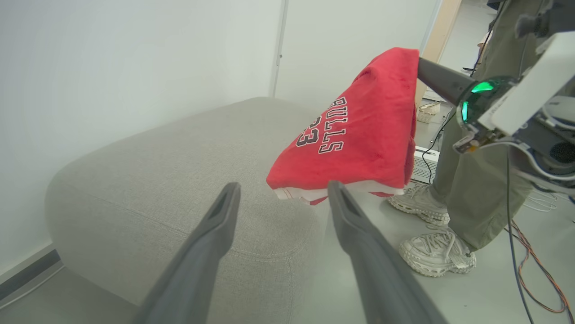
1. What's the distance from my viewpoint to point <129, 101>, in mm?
674 millimetres.
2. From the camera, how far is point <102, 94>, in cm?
59.3 centimetres.
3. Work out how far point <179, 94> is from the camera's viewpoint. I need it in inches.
32.9 inches.
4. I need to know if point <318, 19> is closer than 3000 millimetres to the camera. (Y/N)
Y.
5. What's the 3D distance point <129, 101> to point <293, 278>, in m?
0.718 metres.
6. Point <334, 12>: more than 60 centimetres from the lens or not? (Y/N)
Y.
